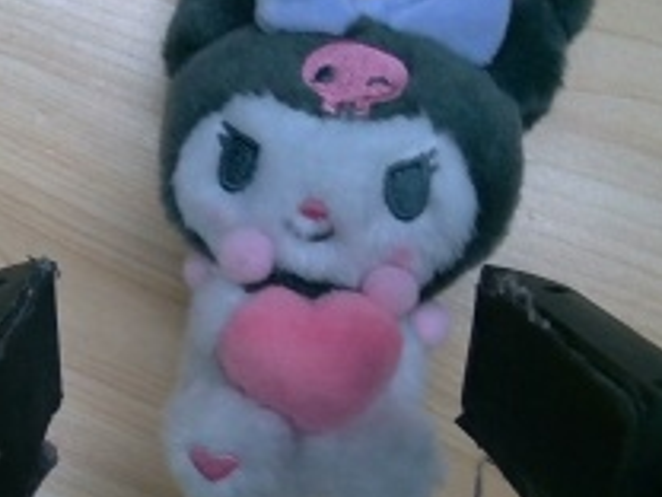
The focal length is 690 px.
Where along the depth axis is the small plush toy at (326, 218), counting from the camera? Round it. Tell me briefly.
The camera is 12 cm from the small plush toy at (326, 218).
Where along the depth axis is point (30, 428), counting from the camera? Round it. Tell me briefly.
The camera is 8 cm from point (30, 428).
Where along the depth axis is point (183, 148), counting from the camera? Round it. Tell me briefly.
The camera is 13 cm from point (183, 148).
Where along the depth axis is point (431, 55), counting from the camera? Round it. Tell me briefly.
The camera is 13 cm from point (431, 55).
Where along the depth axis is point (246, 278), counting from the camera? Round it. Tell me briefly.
The camera is 12 cm from point (246, 278).
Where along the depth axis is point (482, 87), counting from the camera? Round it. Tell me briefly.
The camera is 13 cm from point (482, 87).
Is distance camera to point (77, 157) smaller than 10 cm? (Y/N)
N.
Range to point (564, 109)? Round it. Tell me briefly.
Estimated at 19 cm.
